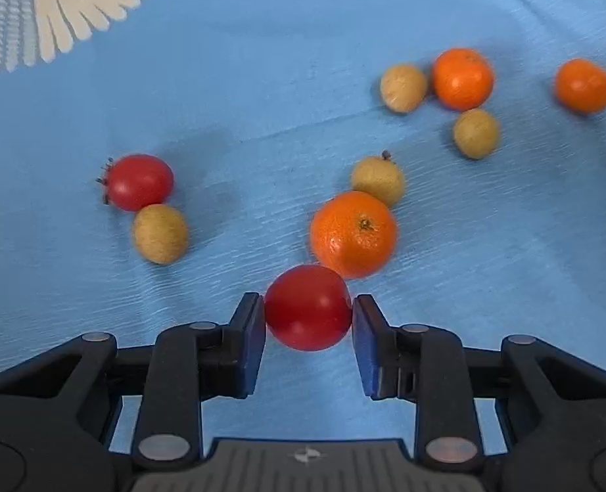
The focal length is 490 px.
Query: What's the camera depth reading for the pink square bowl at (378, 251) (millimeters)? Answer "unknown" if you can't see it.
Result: unknown
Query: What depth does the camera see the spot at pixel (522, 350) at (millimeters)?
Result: It's roughly 91 millimetres from the lens.
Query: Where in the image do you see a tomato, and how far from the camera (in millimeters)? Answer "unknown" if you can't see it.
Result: (309, 307), 140 millimetres
